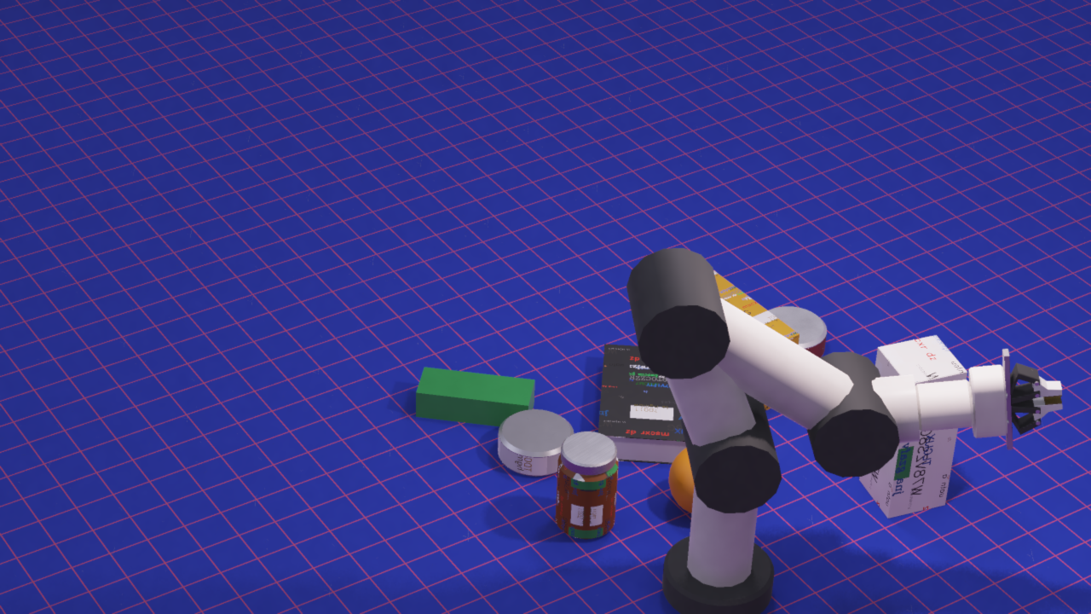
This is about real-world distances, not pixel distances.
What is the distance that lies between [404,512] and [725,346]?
50.3cm

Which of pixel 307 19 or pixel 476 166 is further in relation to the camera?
pixel 307 19

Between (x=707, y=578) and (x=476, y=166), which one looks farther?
(x=476, y=166)

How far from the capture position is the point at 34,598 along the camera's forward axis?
8.165ft

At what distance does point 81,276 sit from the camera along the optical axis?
2963 millimetres

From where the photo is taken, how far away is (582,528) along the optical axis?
2.58m

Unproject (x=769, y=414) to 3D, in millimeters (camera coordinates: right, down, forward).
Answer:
(260, 125, 2781)

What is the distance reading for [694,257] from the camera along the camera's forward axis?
91.57 inches

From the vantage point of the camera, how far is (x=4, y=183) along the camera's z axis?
10.263 ft

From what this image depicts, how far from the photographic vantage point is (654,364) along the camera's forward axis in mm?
2289

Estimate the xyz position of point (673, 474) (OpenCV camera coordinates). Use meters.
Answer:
(0.140, 0.182, 2.604)

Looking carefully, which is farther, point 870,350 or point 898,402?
point 870,350

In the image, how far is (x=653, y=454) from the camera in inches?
106.17

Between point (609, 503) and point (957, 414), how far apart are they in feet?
1.30

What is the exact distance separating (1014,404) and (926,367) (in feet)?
0.51

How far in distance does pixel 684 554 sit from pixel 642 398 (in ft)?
0.88

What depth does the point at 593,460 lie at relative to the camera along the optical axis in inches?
99.84
